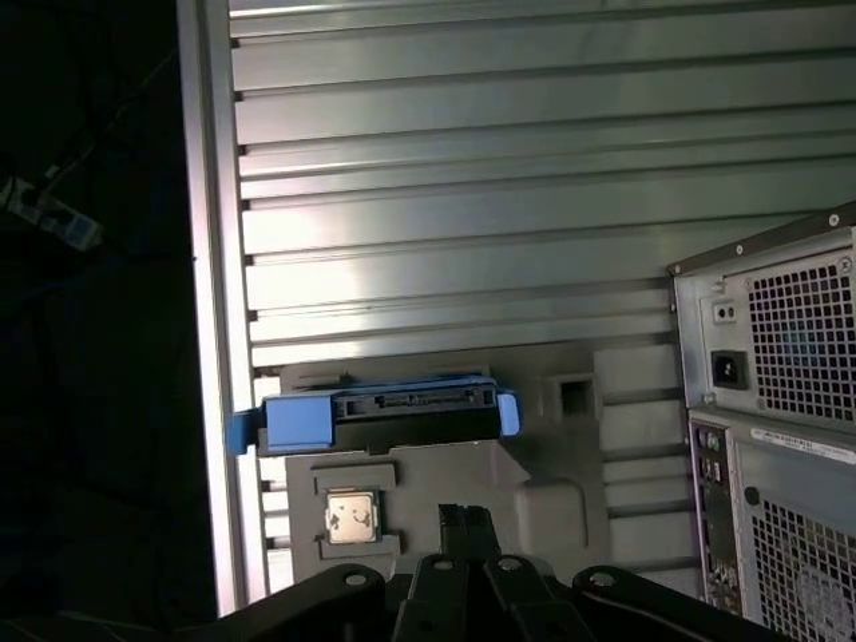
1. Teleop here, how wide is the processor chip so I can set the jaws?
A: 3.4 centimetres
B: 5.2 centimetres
A
